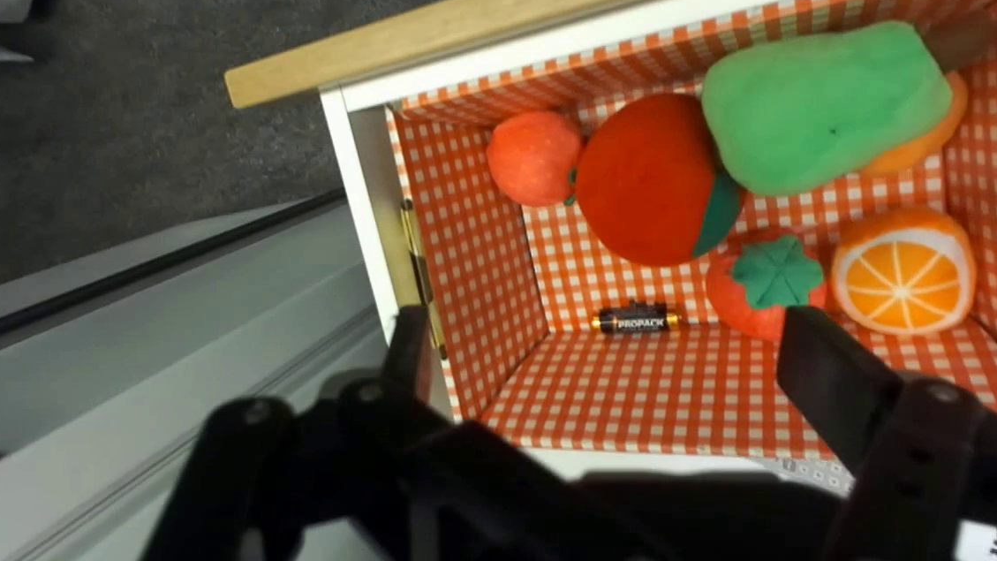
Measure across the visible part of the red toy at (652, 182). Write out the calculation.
Real size ≈ 7.7 cm
Edges: (618, 112), (691, 260)
Apparent size = √((691 - 618)² + (260 - 112)²) = 165 px
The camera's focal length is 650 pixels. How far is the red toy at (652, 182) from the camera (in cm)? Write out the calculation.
Distance = focal length × real size / apparent size = 650 × 7.7 / 165 = 30.3 cm
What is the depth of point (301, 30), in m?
1.279
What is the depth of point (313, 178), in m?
1.371
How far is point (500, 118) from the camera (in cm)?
35.7
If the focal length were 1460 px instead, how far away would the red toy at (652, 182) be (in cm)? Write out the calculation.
Distance = focal length × real size / apparent size = 1460 × 7.7 / 165 = 68.1 cm
